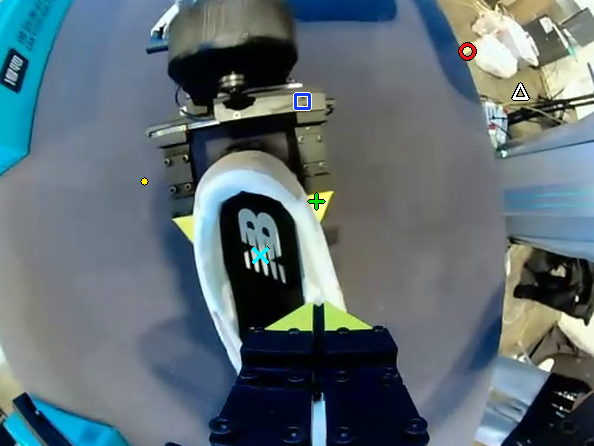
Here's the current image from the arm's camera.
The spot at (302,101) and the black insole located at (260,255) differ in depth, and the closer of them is the spot at (302,101).
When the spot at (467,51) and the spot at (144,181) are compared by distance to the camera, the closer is the spot at (144,181).
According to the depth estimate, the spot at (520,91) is 1.209 meters from the camera.
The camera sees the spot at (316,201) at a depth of 0.177 meters.
